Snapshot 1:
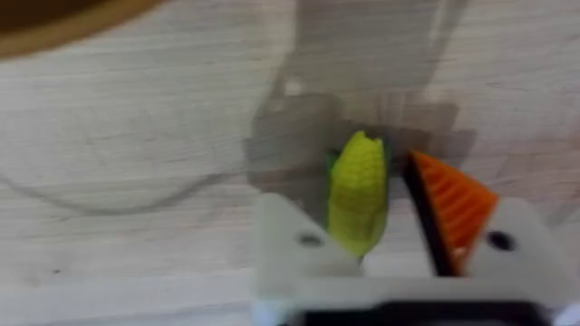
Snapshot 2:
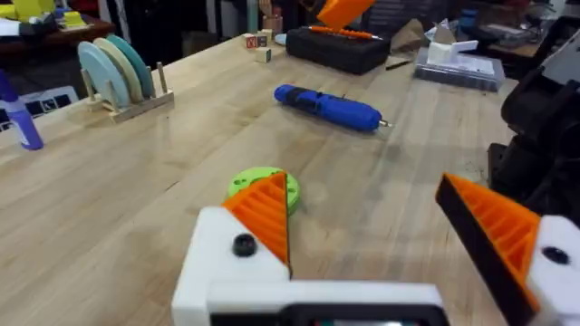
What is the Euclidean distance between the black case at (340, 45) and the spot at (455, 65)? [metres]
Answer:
0.273 m.
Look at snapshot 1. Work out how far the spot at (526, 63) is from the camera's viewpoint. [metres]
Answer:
0.164 m.
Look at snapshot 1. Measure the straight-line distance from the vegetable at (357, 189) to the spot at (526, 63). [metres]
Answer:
0.104 m.
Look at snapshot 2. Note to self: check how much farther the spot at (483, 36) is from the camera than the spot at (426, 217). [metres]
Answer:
1.099 m.
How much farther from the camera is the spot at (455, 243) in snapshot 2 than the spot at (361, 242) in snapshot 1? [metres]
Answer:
0.190 m.
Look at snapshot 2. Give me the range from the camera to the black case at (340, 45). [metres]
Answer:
0.781 m.
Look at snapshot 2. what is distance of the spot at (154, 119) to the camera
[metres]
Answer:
0.570 m.
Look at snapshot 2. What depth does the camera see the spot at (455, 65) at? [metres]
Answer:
0.773 m.
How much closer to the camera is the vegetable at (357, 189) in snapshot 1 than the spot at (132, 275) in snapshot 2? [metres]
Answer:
0.144 m.
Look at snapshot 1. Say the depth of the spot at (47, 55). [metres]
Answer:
0.147 m.
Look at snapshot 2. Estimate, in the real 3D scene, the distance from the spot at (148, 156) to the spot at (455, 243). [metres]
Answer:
0.422 m.
